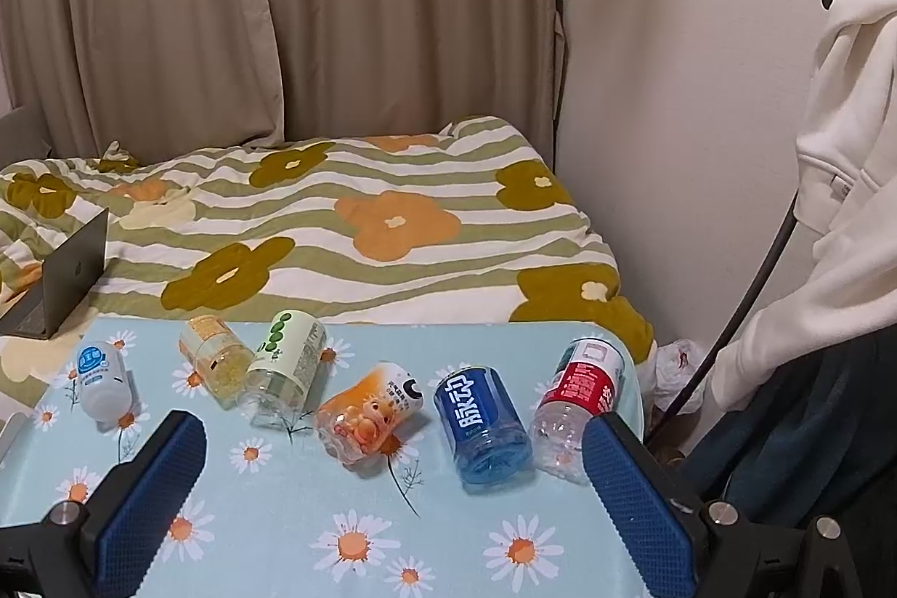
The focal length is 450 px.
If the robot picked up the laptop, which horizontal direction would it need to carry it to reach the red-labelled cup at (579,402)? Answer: Right
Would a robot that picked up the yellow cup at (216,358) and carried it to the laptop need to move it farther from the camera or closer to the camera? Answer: Farther
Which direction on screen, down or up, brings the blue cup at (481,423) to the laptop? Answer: Up
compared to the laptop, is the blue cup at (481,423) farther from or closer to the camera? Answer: Closer
